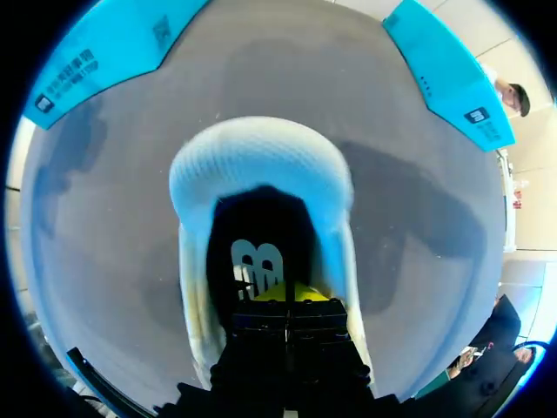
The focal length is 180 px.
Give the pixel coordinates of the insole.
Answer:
(257, 261)

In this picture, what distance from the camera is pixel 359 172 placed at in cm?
17.0

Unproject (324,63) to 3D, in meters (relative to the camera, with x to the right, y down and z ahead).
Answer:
(0.042, -0.189, 0.170)

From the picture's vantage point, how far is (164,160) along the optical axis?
0.13 m

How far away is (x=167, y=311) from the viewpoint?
0.12 metres

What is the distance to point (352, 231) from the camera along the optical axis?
0.17 m

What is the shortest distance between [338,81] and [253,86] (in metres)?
0.10

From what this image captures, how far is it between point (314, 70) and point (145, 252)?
260 mm

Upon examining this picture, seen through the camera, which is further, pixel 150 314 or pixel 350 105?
pixel 350 105

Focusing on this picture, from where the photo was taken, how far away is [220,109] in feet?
0.47

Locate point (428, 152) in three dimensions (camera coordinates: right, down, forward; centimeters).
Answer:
(20.0, -8.9, 20.1)

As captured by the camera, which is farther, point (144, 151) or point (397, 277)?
point (397, 277)

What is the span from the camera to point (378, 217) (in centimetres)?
17.2

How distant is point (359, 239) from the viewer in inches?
6.57

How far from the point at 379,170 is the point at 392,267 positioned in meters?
0.11

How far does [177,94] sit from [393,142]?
25.0 centimetres

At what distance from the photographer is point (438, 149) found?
0.21 metres

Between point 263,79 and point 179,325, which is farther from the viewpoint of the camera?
point 263,79
